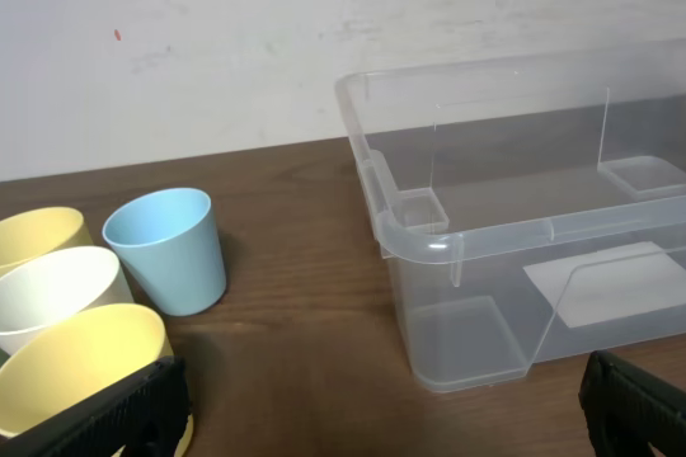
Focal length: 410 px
Want to know: the pale yellow cup near (41, 230) or the white cup near (70, 281), nearer the gripper tips?

the white cup

